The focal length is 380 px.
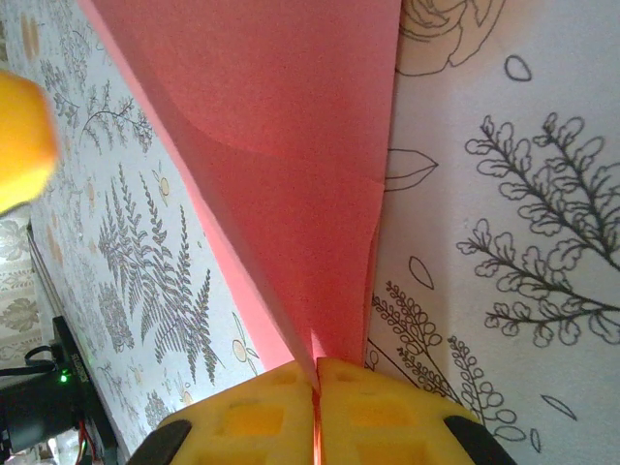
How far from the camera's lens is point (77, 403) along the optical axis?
371 millimetres

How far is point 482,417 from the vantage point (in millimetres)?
67

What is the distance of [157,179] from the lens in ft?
0.53

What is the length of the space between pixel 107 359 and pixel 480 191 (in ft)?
1.05

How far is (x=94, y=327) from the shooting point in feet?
1.03

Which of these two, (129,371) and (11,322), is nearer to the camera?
(129,371)

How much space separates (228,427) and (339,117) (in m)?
0.06

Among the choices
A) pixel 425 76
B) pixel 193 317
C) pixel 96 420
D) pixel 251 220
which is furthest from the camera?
pixel 96 420

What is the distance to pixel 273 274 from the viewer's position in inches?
3.59

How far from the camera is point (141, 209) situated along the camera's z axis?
180 mm

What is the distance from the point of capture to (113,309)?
25.3 cm

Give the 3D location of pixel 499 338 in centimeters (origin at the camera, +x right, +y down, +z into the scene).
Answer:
(3.1, 1.8, 6.3)

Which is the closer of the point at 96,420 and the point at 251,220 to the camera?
the point at 251,220

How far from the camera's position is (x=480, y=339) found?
6.5 centimetres

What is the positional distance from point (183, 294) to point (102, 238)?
0.397ft

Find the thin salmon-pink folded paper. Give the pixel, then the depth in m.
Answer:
(292, 145), 0.081 m

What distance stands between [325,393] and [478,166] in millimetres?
49

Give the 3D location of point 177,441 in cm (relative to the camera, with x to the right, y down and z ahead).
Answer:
(-2.1, 3.2, 5.8)
